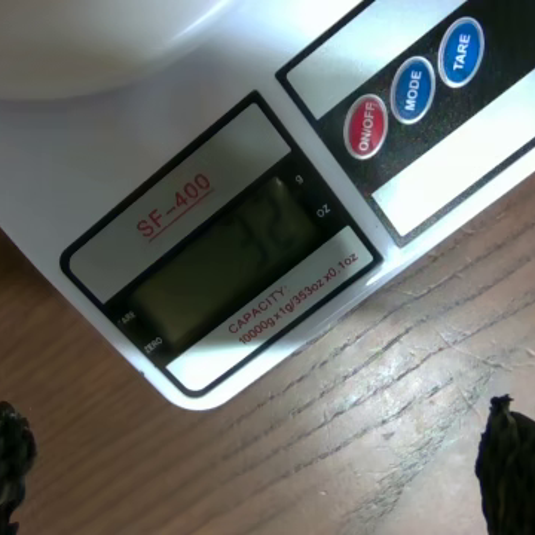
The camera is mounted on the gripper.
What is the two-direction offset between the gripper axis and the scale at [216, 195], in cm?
The in-plane displacement from the gripper axis to the scale at [216, 195] amounts to 1.0 cm left and 3.4 cm up.

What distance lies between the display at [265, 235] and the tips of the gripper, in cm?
Distance from the claw tips to the display at [265, 235] is estimated at 5.4 cm.

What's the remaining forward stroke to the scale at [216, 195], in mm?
Moving straight along its axis, the tool tip reaches the level of the scale at [216, 195] after 49 mm.

